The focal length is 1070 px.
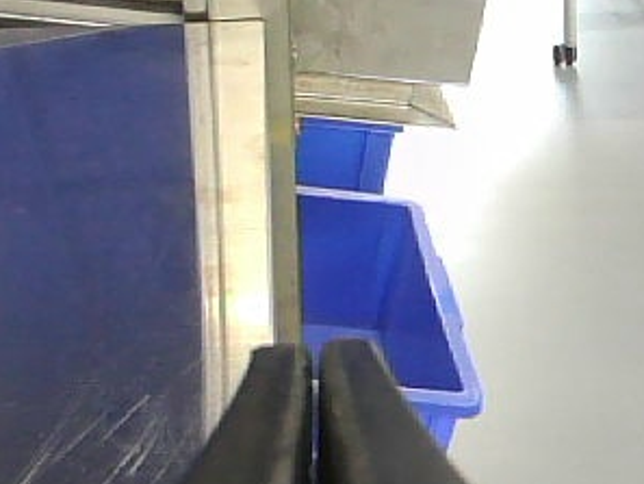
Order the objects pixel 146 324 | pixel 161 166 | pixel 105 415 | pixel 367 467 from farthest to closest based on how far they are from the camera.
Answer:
pixel 161 166, pixel 146 324, pixel 105 415, pixel 367 467

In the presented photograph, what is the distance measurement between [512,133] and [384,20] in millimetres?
1509

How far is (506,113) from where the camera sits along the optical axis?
7.365ft

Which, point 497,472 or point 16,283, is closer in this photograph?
point 16,283

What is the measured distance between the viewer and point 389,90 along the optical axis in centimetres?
76.1

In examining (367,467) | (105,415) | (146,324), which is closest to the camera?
(367,467)

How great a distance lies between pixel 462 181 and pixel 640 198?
0.32 metres

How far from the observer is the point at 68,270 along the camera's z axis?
416 mm

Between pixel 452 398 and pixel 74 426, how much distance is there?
707mm

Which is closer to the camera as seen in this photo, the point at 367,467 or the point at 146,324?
the point at 367,467

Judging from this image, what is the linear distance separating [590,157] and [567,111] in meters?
0.20

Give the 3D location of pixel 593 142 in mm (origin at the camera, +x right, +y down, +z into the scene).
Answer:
(538, -199, 2137)

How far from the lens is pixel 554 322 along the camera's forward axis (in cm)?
166.0

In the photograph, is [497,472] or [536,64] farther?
[536,64]

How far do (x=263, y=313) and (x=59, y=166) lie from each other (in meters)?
0.15

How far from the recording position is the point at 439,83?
2.434ft

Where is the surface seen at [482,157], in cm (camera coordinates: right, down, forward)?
(31.2, -16.5, 208.8)

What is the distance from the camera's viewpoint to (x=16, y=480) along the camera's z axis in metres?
0.33

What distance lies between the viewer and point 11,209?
1.489ft

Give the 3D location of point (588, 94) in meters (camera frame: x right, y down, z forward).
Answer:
(0.578, -0.320, 2.323)

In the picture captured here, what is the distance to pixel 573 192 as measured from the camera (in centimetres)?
197.9

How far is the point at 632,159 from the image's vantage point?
207.9cm
